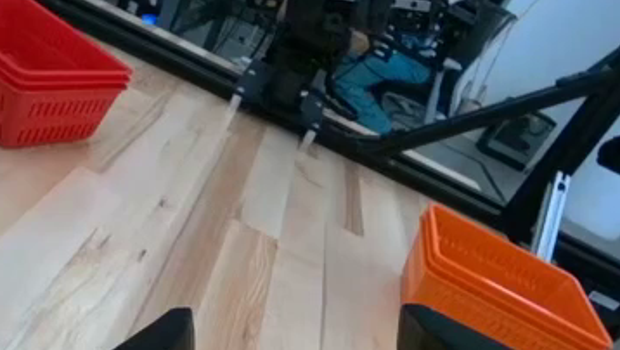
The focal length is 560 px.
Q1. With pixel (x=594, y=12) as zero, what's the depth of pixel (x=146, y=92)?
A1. -321 centimeters

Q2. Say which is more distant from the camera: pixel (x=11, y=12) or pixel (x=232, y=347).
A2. pixel (x=11, y=12)

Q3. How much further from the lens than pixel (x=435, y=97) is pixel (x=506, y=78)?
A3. 68 centimeters

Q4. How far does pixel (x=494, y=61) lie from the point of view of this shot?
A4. 405 centimeters

